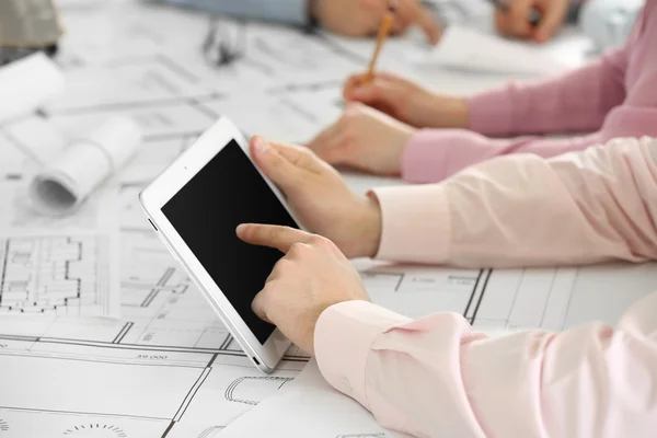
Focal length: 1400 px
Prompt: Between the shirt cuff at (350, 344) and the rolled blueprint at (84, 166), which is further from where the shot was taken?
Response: rolled blueprint

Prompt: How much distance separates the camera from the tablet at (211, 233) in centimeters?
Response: 109.3

